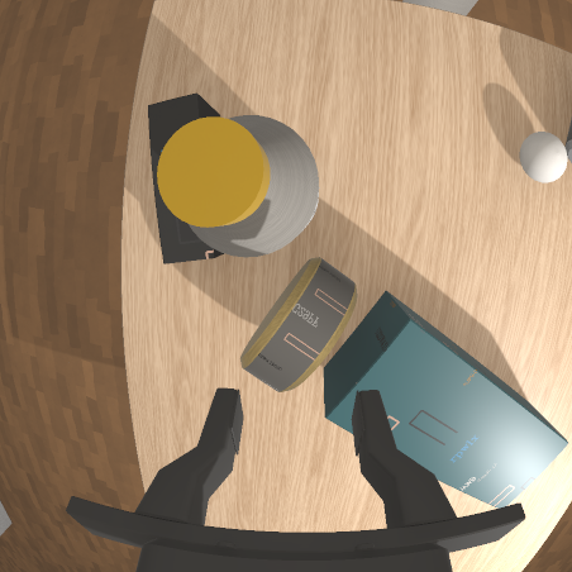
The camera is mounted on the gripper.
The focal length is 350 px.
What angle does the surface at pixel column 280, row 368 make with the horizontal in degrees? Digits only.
21
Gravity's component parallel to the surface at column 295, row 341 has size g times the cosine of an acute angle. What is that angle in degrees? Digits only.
84
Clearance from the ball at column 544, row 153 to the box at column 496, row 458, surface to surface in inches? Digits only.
5.5
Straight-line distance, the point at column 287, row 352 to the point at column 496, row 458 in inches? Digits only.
6.9
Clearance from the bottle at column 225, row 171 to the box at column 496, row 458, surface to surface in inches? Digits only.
3.0
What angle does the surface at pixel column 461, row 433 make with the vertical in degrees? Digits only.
90
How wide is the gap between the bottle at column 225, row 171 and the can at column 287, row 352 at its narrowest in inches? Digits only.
0.7
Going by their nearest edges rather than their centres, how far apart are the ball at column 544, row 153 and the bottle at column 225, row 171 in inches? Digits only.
6.2
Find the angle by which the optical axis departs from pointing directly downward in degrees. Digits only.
13
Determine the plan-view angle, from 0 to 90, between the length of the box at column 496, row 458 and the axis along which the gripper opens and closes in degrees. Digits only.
35
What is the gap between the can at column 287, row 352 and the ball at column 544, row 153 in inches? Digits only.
6.3
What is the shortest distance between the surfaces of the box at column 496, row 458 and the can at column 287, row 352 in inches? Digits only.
1.0
